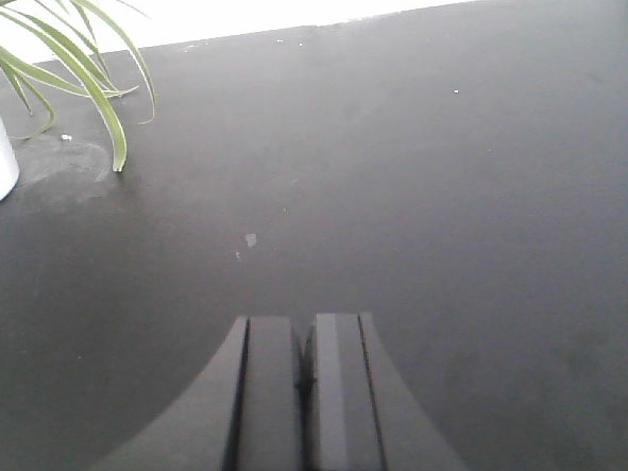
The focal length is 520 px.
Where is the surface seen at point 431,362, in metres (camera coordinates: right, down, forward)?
(0.058, 0.063, 0.265)

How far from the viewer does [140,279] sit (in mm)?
344

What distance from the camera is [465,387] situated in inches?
9.90

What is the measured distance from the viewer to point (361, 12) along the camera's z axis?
74.9cm

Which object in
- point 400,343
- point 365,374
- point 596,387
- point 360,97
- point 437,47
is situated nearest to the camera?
point 365,374

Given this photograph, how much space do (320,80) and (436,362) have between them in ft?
1.300

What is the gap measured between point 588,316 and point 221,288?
0.205 metres

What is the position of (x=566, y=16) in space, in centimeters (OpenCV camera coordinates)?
(30.8, -26.7, 64.3)

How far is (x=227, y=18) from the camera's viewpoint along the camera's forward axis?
2.467ft

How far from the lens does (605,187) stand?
0.360m

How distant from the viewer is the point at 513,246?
1.066ft

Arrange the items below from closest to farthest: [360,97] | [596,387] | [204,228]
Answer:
[596,387]
[204,228]
[360,97]

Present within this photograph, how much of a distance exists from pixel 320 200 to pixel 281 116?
0.525 feet

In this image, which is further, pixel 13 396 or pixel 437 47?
pixel 437 47

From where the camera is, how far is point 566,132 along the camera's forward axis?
423 millimetres

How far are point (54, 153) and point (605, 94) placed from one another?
512mm

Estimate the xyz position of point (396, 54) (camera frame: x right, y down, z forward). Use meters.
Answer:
(0.097, -0.211, 0.610)

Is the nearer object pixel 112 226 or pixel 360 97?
pixel 112 226

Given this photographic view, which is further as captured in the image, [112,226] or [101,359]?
[112,226]

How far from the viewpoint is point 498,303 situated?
0.290 m

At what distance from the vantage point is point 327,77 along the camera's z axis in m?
0.582

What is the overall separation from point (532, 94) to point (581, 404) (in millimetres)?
329

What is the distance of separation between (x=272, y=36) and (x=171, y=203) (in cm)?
39.9
